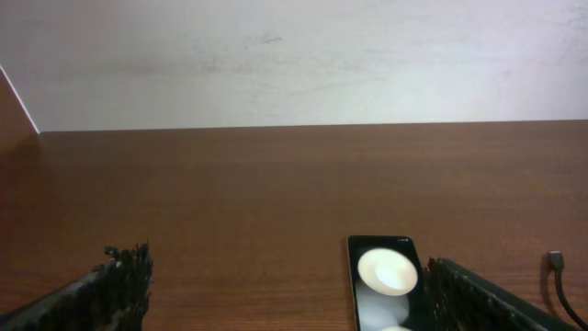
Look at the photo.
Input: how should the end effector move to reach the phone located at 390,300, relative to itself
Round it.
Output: The phone located at 390,300 is 0.09 m right, 0.16 m down and 0.12 m forward.
